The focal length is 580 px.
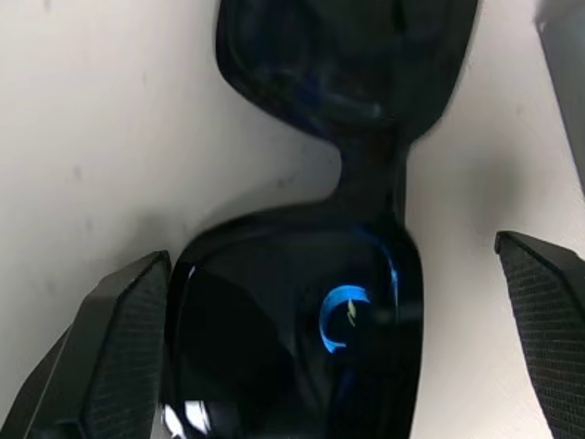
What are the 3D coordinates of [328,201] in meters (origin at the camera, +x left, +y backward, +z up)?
(-0.008, -0.131, 0.004)

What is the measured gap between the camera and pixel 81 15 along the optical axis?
136 mm

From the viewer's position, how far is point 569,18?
14.3 cm

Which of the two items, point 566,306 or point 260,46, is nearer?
point 566,306

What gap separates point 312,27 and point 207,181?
0.043m

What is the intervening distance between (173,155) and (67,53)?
34mm

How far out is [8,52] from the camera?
134 mm

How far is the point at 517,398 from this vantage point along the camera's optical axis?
0.491 feet

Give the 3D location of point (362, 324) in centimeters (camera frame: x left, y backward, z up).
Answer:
(-1.5, -12.4, -2.3)

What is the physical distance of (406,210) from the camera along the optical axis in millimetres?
146

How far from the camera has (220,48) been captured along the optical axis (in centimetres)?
13.5

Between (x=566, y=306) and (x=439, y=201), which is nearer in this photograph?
(x=566, y=306)

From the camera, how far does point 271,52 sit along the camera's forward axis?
131 mm

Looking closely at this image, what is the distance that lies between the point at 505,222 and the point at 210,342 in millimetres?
81

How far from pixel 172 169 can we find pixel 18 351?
56mm

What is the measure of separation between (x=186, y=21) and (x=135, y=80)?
1.9 centimetres

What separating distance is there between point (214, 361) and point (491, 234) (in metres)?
0.076

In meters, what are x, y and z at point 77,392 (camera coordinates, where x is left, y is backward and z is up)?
(0.031, -0.082, -0.025)

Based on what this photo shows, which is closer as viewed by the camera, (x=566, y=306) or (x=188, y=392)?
(x=566, y=306)

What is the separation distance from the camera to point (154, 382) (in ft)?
0.361

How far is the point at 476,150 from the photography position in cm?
14.9
